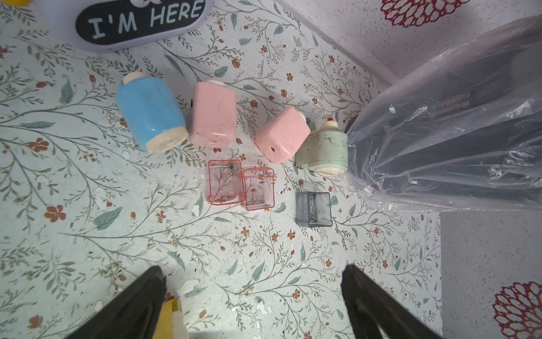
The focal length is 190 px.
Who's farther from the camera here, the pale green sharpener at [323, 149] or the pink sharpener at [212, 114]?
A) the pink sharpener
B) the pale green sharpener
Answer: B) the pale green sharpener
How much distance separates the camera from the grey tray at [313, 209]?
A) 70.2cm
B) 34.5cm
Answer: B) 34.5cm
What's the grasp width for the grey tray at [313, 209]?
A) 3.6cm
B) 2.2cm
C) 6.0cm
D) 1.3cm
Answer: C) 6.0cm
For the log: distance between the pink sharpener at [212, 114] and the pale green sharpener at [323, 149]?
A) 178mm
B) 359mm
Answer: A) 178mm
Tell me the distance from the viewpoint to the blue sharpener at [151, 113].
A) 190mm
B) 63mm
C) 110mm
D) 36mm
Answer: A) 190mm
